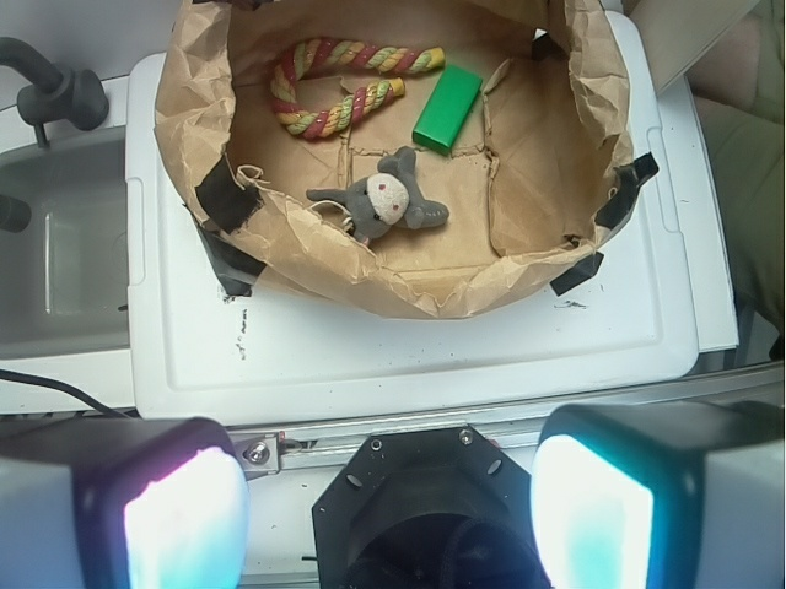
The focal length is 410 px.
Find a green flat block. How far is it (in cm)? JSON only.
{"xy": [447, 108], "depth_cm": 28.5}
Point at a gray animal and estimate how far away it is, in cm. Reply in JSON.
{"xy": [383, 203], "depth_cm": 25.1}
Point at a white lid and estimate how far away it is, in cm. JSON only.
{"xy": [405, 368], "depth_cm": 28.2}
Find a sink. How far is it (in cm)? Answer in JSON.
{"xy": [57, 258], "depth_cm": 32.4}
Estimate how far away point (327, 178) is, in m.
0.294
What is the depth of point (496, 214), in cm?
28.3
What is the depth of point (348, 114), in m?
0.284
